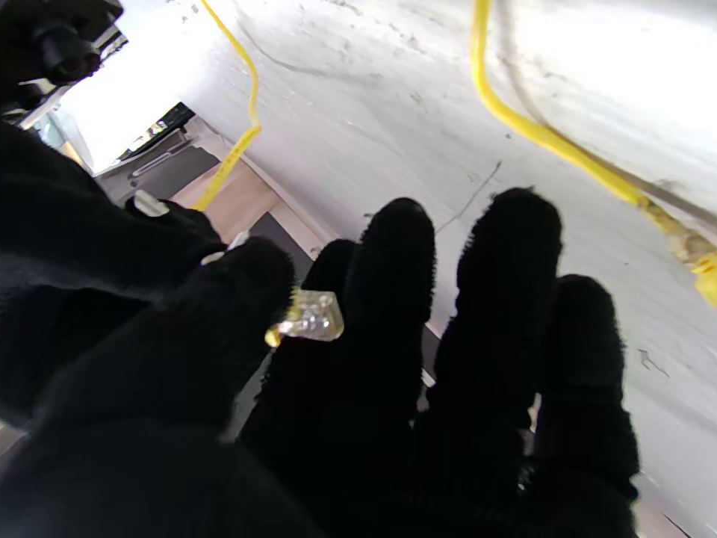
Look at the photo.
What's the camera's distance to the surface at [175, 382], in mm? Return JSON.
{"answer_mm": 60}
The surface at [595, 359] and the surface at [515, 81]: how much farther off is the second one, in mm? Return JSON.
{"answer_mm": 37}
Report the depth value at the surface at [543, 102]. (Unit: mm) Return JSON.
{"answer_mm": 140}
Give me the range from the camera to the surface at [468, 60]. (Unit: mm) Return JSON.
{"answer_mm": 150}
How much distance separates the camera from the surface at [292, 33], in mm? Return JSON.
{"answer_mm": 235}
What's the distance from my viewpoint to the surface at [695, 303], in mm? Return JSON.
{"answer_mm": 160}
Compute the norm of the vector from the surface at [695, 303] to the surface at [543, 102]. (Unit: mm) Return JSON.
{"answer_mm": 96}
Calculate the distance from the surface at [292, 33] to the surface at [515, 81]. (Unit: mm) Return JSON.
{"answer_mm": 150}
